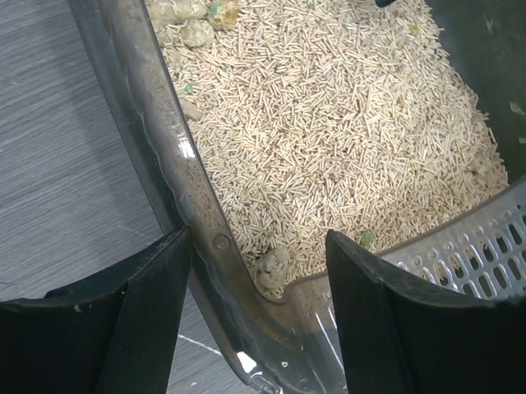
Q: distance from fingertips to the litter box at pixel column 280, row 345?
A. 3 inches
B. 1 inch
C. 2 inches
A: C.
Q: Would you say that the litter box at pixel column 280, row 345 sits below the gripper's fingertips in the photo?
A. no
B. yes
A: B.
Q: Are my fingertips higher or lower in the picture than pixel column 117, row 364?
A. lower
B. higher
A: B.
